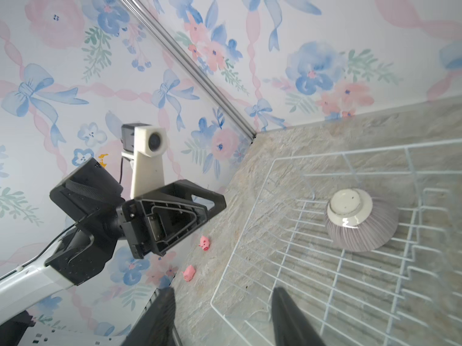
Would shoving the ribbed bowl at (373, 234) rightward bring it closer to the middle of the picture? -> no
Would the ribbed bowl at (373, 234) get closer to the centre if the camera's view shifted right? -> yes
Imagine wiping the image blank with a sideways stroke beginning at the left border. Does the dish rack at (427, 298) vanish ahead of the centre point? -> no
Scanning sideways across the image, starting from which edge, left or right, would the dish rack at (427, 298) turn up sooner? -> right
